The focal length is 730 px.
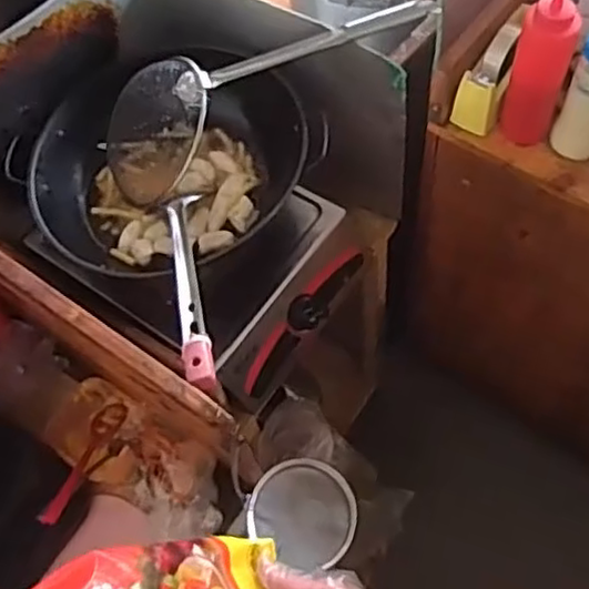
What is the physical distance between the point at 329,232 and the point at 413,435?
2.676 ft

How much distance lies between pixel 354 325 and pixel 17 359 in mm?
730

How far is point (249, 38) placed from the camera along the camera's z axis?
1.132m

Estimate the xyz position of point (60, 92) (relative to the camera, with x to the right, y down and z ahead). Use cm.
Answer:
(-29.3, -25.3, 91.9)

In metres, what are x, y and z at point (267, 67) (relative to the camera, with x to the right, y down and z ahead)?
(-0.031, -0.268, 0.855)

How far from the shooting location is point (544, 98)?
90.1 centimetres

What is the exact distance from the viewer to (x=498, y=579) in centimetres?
159.6

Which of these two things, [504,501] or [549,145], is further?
[504,501]

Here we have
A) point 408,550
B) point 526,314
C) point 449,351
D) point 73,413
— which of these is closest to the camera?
point 73,413

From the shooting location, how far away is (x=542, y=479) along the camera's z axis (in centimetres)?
153.3

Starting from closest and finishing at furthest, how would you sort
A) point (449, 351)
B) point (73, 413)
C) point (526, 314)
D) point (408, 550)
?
point (73, 413)
point (526, 314)
point (449, 351)
point (408, 550)

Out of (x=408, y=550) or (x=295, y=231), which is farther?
(x=408, y=550)

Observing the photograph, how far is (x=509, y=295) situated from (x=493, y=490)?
57.9cm

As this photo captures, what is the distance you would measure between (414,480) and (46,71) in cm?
116.4

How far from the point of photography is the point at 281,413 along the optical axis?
3.460 ft

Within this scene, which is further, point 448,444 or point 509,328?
point 448,444

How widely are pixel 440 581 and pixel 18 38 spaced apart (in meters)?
1.392

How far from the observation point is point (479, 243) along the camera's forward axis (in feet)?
3.782

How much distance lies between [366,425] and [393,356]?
180 mm

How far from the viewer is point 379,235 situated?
107.0cm

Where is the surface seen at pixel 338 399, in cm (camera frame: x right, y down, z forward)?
(9.3, 22.0, 153.0)

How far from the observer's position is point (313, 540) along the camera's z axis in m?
0.782

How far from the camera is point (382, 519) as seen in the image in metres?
1.213
